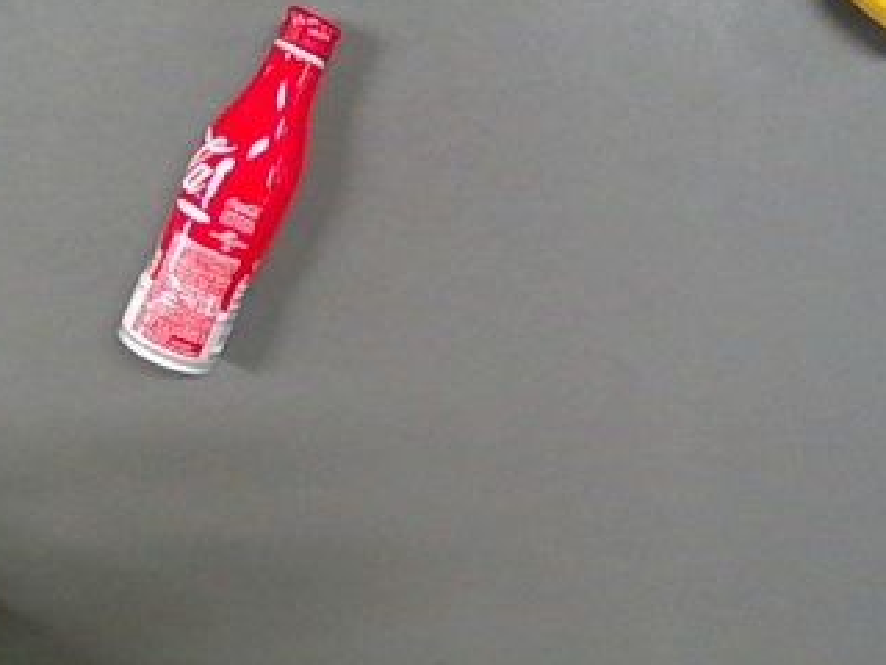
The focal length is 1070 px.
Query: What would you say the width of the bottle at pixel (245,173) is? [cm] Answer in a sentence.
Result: To fit around the bottle at pixel (245,173), the fingers should spread 4.9 centimetres.
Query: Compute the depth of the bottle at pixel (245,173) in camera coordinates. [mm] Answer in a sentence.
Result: Seen from the camera, the bottle at pixel (245,173) lies at a depth of 513 millimetres.
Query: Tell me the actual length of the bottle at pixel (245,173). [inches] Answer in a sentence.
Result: The real-world length of the bottle at pixel (245,173) comes to approximately 7.4 inches.
